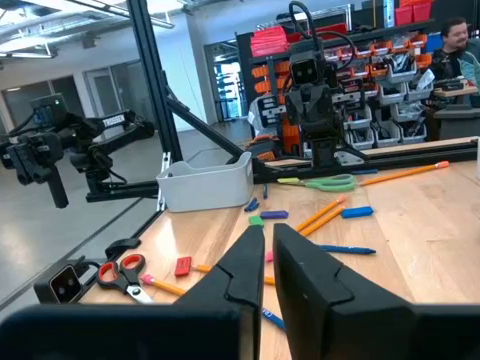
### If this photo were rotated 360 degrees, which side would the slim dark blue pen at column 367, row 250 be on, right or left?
Right

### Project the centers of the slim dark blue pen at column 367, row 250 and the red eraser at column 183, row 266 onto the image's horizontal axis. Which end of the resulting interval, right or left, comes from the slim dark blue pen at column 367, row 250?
Right

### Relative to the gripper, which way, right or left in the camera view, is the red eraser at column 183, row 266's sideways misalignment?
Left

